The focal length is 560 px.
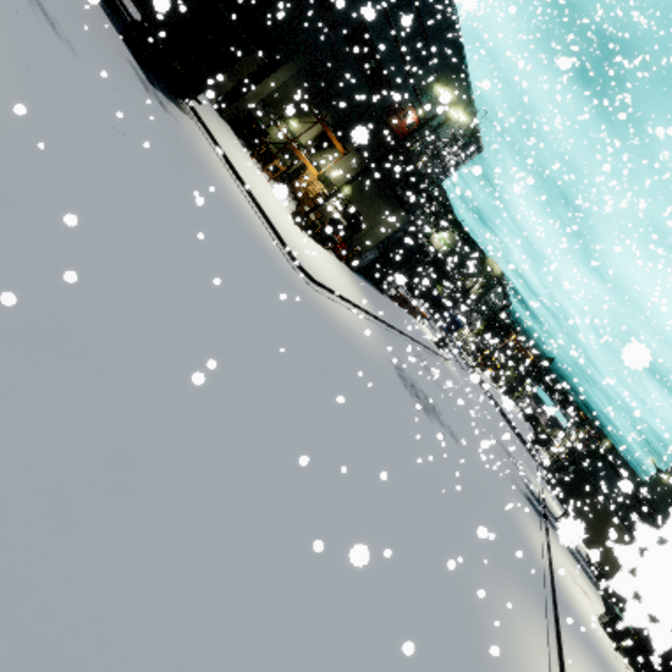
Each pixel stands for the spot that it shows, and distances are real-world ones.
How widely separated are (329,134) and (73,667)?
104 feet

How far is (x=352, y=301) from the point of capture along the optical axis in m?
27.6

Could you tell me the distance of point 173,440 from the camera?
813 cm

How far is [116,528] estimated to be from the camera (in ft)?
20.8

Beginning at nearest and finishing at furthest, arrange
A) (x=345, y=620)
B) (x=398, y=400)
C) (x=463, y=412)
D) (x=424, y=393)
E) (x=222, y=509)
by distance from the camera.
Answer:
1. (x=222, y=509)
2. (x=345, y=620)
3. (x=398, y=400)
4. (x=424, y=393)
5. (x=463, y=412)

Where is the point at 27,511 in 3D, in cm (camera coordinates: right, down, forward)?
(-263, 148, 559)

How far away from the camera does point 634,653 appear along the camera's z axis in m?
39.5

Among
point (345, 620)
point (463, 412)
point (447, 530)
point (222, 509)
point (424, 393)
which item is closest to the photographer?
point (222, 509)

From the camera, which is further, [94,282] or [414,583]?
[414,583]

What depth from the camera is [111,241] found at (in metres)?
10.4

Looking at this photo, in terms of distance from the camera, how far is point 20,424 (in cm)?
614

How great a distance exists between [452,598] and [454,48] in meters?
33.5

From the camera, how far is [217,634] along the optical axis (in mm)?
6569

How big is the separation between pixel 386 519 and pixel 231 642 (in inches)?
268

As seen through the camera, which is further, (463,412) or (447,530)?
(463,412)

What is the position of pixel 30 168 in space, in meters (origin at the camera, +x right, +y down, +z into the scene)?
(-4.82, -2.78, 9.64)

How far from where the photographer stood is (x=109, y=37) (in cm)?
2094

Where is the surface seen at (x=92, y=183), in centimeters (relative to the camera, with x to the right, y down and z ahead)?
(-455, -298, 1129)

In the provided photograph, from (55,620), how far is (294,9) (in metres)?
31.6

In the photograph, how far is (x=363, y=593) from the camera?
389 inches

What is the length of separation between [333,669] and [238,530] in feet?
7.05

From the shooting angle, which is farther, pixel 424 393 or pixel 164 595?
pixel 424 393

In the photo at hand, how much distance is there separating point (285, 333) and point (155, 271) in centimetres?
513
